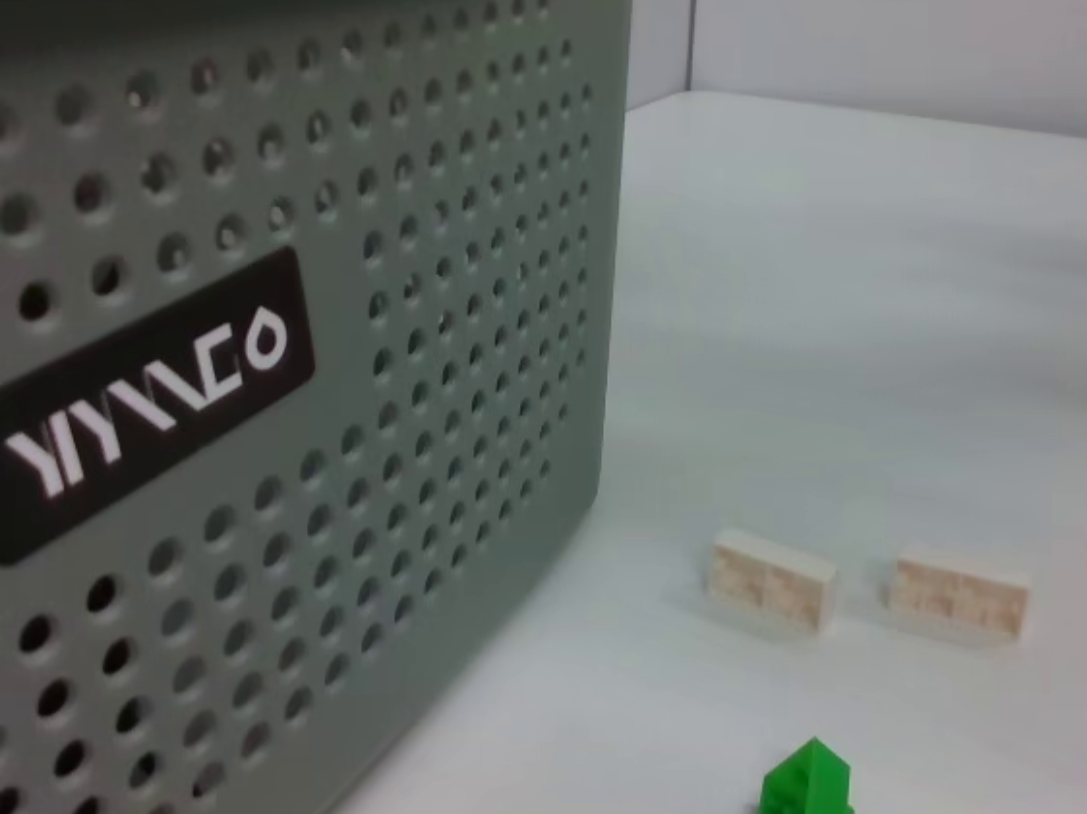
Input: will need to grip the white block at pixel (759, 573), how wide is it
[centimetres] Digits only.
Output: 1.7
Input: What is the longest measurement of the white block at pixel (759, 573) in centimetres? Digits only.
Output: 3.1
